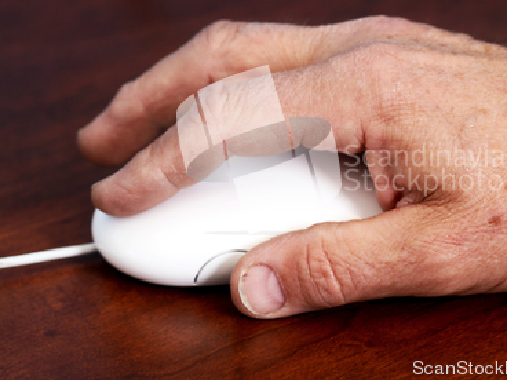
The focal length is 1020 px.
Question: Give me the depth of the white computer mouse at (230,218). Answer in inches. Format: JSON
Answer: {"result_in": 13.6}

